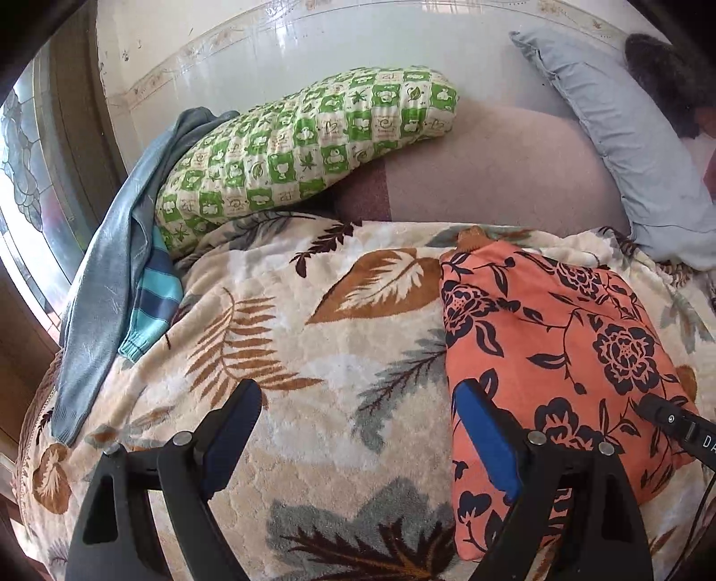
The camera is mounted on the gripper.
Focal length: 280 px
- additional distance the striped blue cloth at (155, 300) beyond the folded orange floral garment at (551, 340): 0.17 meters
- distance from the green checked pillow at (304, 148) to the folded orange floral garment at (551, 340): 0.35 meters
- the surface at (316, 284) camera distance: 0.34 meters
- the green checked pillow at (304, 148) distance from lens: 0.32 meters
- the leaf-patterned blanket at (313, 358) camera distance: 0.25 meters
